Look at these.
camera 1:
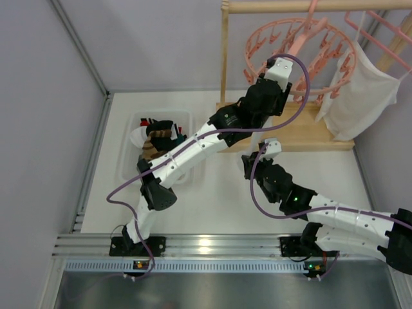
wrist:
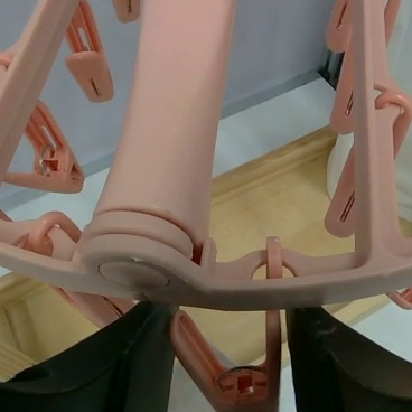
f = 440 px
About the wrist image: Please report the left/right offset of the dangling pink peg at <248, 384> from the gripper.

right 0.6cm

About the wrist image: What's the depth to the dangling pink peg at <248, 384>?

13.7cm

